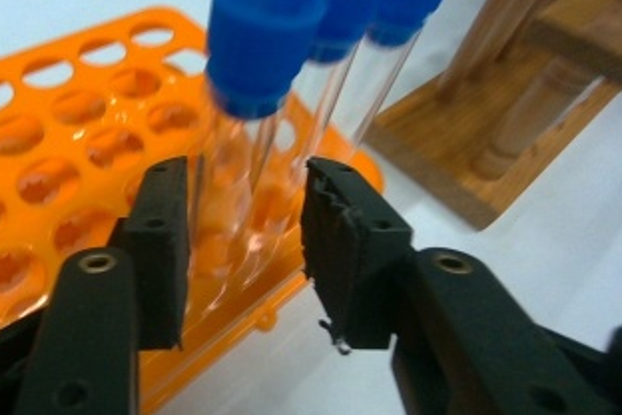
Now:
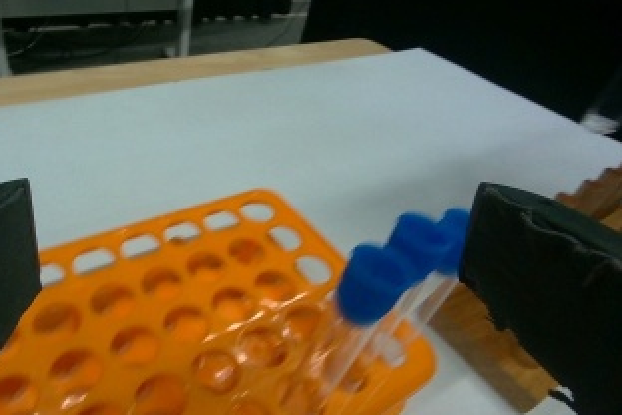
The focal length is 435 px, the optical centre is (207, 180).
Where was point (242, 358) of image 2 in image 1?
hidden
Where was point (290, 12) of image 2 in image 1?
out of view
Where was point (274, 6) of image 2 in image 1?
out of view
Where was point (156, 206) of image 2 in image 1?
hidden
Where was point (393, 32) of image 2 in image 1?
out of view
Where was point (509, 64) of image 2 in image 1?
out of view
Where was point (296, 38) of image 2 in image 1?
out of view
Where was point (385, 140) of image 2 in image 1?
out of view
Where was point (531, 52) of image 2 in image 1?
out of view
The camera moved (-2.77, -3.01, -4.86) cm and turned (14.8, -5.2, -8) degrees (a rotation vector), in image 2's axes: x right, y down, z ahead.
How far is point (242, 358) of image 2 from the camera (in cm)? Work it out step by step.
Same point in image 1: hidden, so can't triangulate
Estimated depth: about 16.5 cm
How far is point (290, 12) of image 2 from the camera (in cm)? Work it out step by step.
Same point in image 1: out of view, so can't triangulate
Estimated depth: about 274.1 cm
